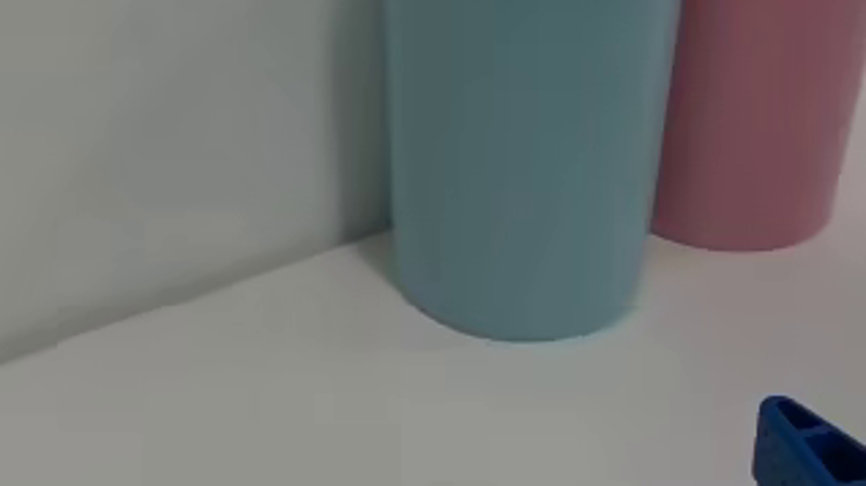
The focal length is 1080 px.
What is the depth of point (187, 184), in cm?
61.8
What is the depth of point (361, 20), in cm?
63.0
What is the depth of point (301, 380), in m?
0.578
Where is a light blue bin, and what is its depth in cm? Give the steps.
Pixel: (528, 66)
Edge pixels: (389, 107), (662, 107)
Size in the image = 662 - 389 = 273 px
Real size ≈ 14.5 cm
Depth = focal length * real size / size in the image = 1080 * 14.5 / 273 = 57.4 cm
